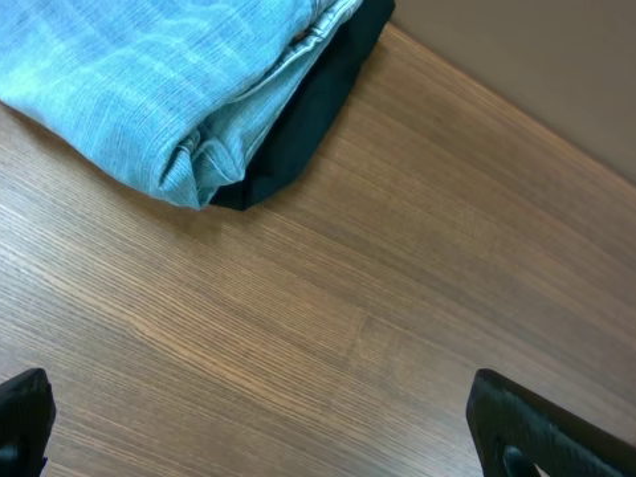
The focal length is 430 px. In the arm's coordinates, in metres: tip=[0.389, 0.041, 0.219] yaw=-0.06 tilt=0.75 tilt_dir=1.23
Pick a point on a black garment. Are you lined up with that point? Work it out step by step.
Black garment: pixel (309, 113)
Where the gripper would land if lowered straight down: (182, 363)
Gap right in the picture ≈ 0.086 m
Gap up in the picture ≈ 0.192 m
Picture right, in the arm's axes = (cos(yaw), sin(yaw)) = (cos(-0.06), sin(-0.06)) = (0.998, -0.060)
Picture up, in the arm's axes = (-sin(yaw), cos(yaw)) = (0.060, 0.998)
Move = gap right · picture right + gap up · picture up = 0.086 · (0.998, -0.060) + 0.192 · (0.060, 0.998) = (0.097, 0.186) m
Target = tip + move = (0.389, 0.041) + (0.097, 0.186) = (0.486, 0.227) m
Distance to move = √(0.097² + 0.186²) = 0.210 m
Lined up (within 0.02 m)? 0.210 ≥ 0.02, so no
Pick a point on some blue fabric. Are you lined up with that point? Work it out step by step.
Blue fabric: pixel (159, 80)
Where the gripper would land if lowered straight down: (182, 363)
Gap right in the picture ≈ -0.030 m
Gap up in the picture ≈ 0.162 m
Picture right, in the arm's axes = (cos(yaw), sin(yaw)) = (cos(-0.06), sin(-0.06)) = (0.998, -0.060)
Picture up, in the arm's axes = (-sin(yaw), cos(yaw)) = (0.060, 0.998)
Move = gap right · picture right + gap up · picture up = -0.030 · (0.998, -0.060) + 0.162 · (0.060, 0.998) = (-0.020, 0.163) m
Target = tip + move = (0.389, 0.041) + (-0.020, 0.163) = (0.369, 0.204) m
Distance to move = √((-0.020)² + 0.163²) = 0.164 m
Lined up (within 0.02 m)? 0.164 ≥ 0.02, so no
